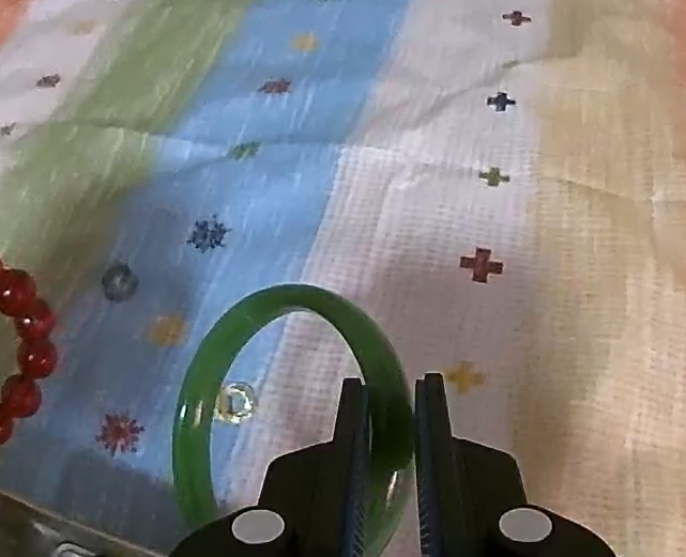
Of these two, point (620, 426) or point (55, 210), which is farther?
point (55, 210)

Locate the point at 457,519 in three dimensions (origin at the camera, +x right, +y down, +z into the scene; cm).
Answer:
(1.4, 3.2, 8.1)

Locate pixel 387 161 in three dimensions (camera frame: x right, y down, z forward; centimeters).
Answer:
(2.4, -6.3, 35.3)

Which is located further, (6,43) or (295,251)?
(6,43)

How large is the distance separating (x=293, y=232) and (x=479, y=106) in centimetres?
13.5

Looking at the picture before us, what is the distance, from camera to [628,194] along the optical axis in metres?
0.322

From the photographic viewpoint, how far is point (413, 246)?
0.320 meters

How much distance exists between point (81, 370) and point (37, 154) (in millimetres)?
166

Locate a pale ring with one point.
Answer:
(235, 401)

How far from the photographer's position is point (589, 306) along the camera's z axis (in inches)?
11.35

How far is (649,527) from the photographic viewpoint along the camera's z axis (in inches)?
9.02

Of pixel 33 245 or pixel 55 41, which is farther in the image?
pixel 55 41

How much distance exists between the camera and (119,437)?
278mm

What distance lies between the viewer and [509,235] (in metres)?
0.316

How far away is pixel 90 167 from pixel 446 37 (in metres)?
0.249

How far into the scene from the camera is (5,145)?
0.397 meters

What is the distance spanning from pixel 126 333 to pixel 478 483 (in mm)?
254

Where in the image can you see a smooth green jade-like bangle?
(287, 391)

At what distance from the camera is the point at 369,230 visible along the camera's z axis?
1.080ft
